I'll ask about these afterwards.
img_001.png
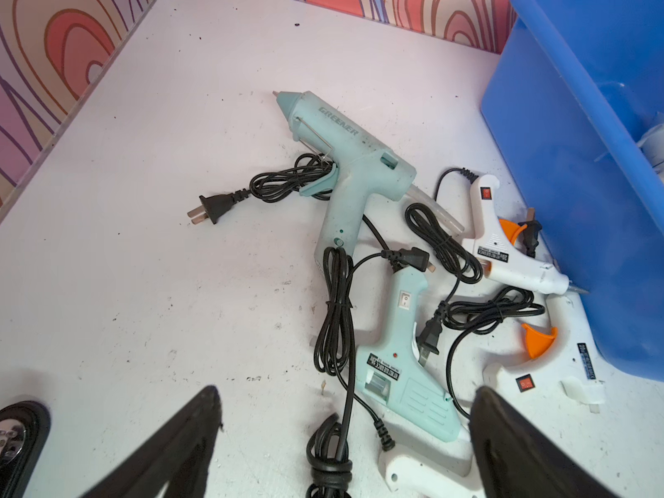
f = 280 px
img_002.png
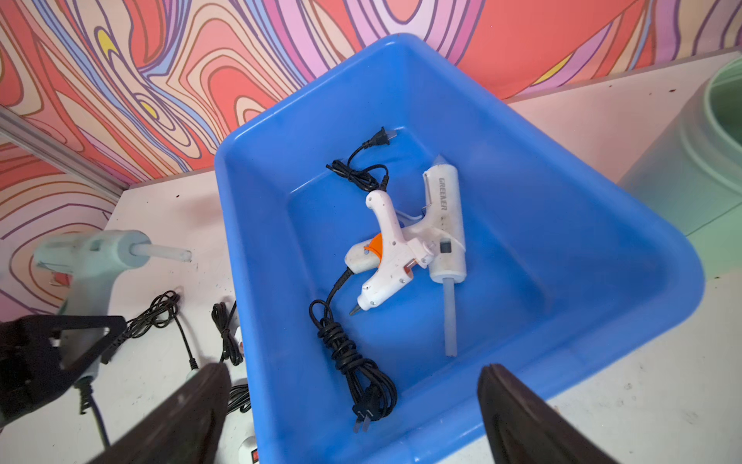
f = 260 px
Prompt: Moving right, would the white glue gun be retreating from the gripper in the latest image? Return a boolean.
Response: true

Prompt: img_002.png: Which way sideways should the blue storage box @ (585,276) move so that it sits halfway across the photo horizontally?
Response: left

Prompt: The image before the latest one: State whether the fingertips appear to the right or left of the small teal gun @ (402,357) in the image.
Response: left

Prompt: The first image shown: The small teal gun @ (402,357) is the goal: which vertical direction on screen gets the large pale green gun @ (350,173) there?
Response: down

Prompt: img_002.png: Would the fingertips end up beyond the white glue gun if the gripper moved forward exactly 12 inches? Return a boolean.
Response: true

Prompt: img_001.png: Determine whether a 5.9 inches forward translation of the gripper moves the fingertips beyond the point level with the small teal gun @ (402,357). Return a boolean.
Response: true

